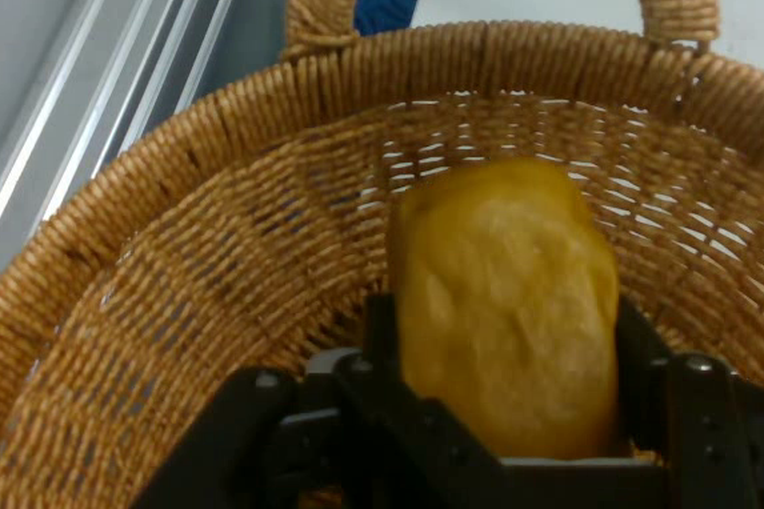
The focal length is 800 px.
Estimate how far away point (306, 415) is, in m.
0.129
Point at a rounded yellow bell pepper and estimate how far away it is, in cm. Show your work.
Location: (510, 296)
Edges: (396, 308), (616, 308)
Apparent size = 616 − 396 = 220 px
Actual size ≈ 4.2 cm
Distance from the camera = focal length × actual size / apparent size = 800 × 4.2 / 220 = 15.3 cm
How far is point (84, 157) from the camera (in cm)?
39.1
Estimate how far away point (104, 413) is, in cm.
22.3
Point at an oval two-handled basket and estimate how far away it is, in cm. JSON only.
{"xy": [204, 204], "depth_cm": 23.5}
